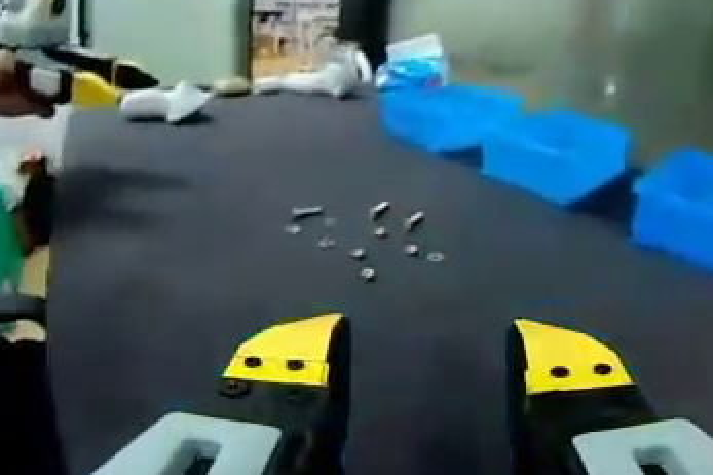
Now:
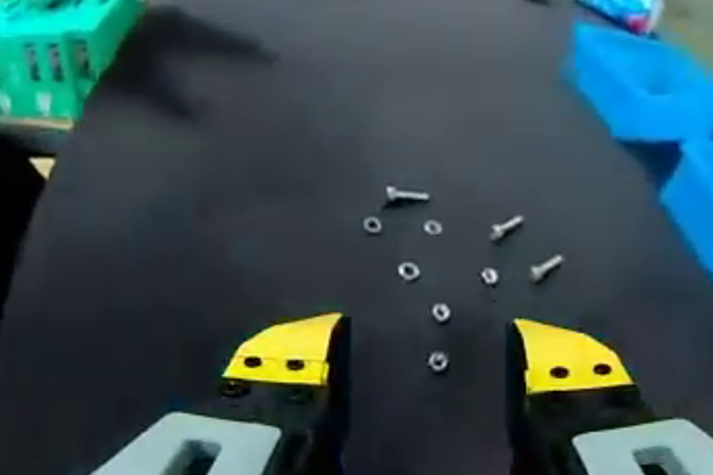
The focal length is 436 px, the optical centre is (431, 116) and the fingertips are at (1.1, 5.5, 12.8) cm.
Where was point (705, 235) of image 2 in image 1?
[522, 174]
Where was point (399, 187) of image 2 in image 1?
[300, 207]
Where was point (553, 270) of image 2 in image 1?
[419, 221]
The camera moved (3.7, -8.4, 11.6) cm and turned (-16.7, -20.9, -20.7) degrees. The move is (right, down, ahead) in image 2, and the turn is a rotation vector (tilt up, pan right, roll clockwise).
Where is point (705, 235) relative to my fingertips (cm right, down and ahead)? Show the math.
In image 1: (522, 174)
Lens distortion: too large to triangulate
Depth ≈ 25.2 cm
Right of the camera ≈ 19.1 cm
Down from the camera ≈ 8.3 cm
Offset = (right, down, depth) - fingertips = (19.1, 8.3, 25.2) - (1.1, 5.5, 12.8) = (18.0, 2.8, 12.4) cm
Would closing now pinch that exact spot? no
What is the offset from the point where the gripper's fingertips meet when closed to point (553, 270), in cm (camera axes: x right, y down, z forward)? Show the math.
In image 1: (419, 221)
Lens distortion: large, but it has little effect on this depth
With the camera's turn undone = (419, 221) rotated by (16.7, 20.9, 20.7) degrees = (565, 113)
Disparity in y = 113 - 270 = -157 px
Pixels from centre = 113 - 116 = -3 px
Depth = (focal length * move down - pixels from centre * move ahead) / disparity = (436 * (-8.4) - (-3) * 11.6) / (-157) = (-3662.4 - (-34.8)) / (-157) = -3627.6 / (-157) = 23.1 cm
Right of the camera ≈ 7.0 cm
Down from the camera ≈ 8.8 cm
Offset = (right, down, depth) - fingertips = (7.0, 8.8, 23.1) - (1.1, 5.5, 12.8) = (5.9, 3.3, 10.3) cm
Would closing now pinch that exact spot? no
